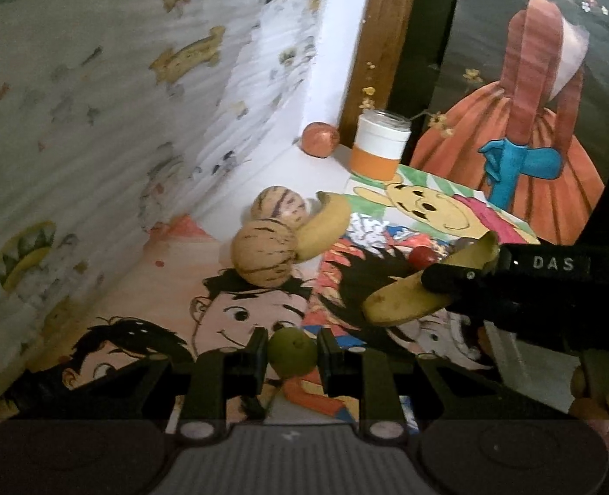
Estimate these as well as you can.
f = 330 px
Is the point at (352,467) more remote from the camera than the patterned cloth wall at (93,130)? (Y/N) N
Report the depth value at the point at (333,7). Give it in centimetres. Maybe 45.9 centimetres.
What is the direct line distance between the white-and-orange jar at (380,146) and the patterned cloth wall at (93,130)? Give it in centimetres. Somewhere around 42.2 centimetres.
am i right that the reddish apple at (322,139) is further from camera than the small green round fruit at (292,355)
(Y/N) Y
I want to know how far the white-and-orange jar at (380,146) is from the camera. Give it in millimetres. Roughly 467 millimetres.
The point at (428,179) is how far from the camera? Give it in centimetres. Its depth is about 55.6 centimetres.
